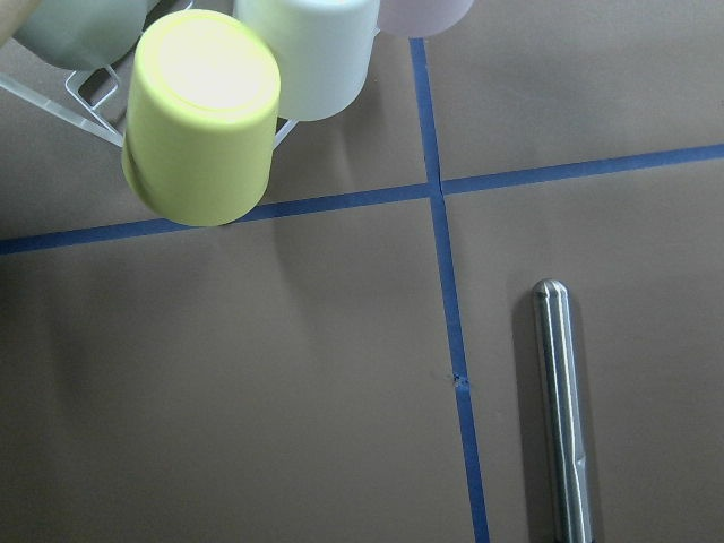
A straight line from the surface at <113, 248> to the surface at <649, 226> would be 0.37m long.
The estimated distance from the surface at <580, 367> to the surface at <188, 353> is 0.27m.
A straight line from the surface at <222, 506> to the surface at <126, 403> would be 0.10m long.
